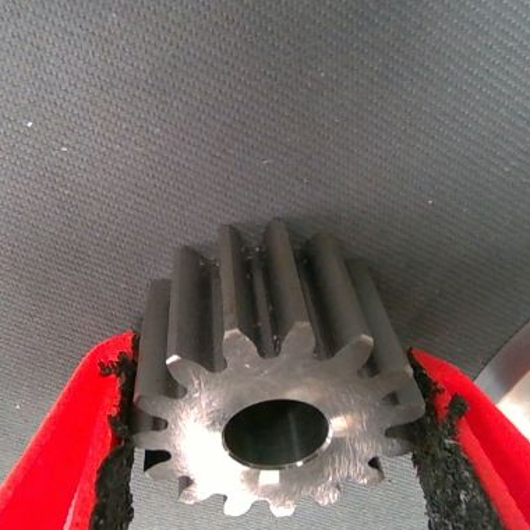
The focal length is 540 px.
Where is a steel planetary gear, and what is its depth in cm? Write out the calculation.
Position in the image: (275, 389)
Endpoints: (134, 428), (385, 317)
Size in the image = sqrt((385 - 134)**2 + (428 - 317)**2) = 274 px
True size ~ 4.0 cm
Distance from the camera = focal length * true size / size in the image = 540 * 4.0 / 274 = 7.9 cm
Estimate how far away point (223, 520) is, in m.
0.130
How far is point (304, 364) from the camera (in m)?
0.071
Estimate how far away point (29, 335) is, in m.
0.096
